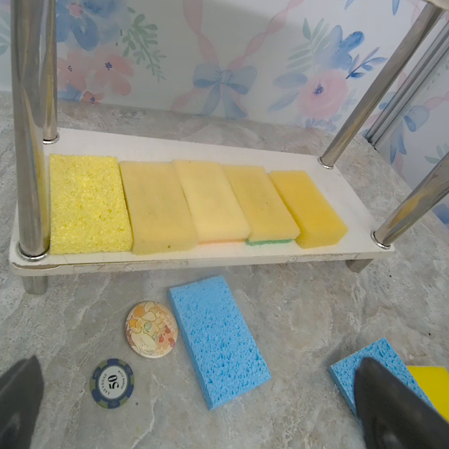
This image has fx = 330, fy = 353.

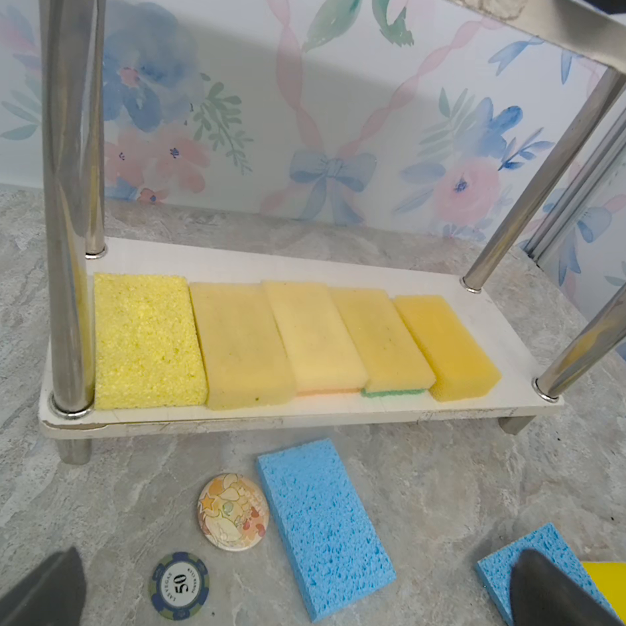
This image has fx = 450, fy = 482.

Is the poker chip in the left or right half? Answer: left
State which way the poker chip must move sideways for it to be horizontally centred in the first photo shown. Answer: right
